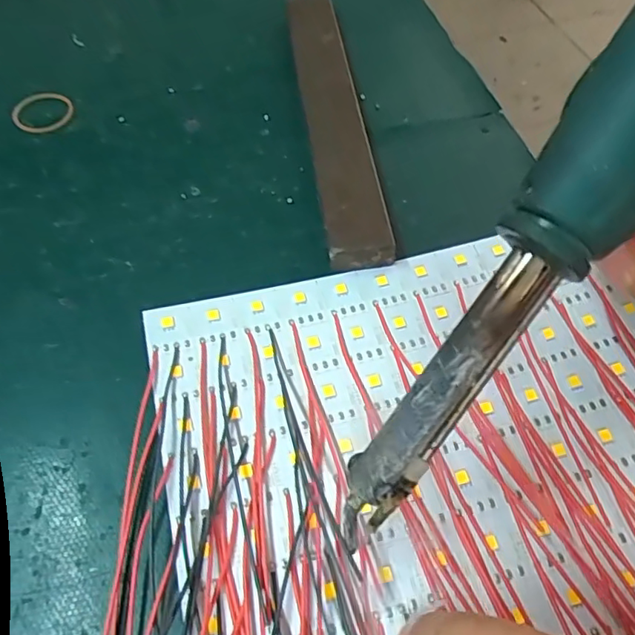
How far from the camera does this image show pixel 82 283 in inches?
10.17

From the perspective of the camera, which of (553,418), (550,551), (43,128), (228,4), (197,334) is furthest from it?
(228,4)

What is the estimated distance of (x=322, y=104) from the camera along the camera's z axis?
0.309 meters

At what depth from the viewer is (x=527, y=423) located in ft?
0.718

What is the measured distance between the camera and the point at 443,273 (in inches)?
10.23

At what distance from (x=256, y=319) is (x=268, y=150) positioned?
109 millimetres

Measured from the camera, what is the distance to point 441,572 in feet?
0.629

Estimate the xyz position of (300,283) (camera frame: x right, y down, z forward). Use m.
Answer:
(-0.008, -0.015, 0.257)

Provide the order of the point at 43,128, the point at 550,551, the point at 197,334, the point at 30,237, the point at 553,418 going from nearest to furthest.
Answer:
the point at 550,551, the point at 553,418, the point at 197,334, the point at 30,237, the point at 43,128

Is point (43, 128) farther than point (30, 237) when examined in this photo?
Yes

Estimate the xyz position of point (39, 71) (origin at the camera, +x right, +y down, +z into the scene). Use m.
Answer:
(-0.163, -0.144, 0.336)

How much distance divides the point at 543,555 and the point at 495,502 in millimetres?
23

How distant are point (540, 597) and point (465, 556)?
27mm

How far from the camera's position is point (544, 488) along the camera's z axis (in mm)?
206

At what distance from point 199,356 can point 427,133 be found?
179 millimetres

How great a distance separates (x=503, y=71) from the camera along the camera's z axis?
1673 mm

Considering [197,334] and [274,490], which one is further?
[197,334]

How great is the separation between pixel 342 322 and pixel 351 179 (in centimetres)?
7.6

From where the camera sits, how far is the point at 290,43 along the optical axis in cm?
33.5

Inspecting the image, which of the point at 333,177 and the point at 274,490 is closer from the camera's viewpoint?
the point at 274,490

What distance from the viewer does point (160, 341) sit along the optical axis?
9.35 inches

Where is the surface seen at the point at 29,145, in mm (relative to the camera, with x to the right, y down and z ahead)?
(-154, -92, 306)

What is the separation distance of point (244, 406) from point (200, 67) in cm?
22.0
